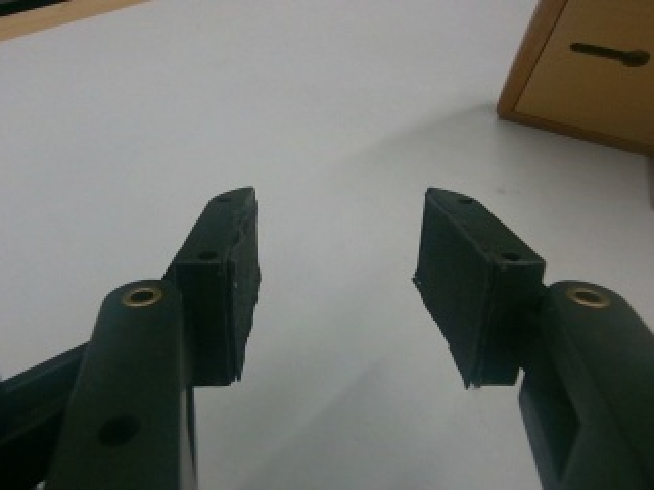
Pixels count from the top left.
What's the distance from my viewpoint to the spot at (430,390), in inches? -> 5.7 inches
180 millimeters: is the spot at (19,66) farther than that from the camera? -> Yes
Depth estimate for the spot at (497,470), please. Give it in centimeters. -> 12.9 centimeters
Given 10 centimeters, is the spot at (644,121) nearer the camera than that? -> No
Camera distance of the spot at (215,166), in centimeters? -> 21.3 centimeters
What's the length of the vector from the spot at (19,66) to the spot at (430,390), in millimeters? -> 299 millimeters
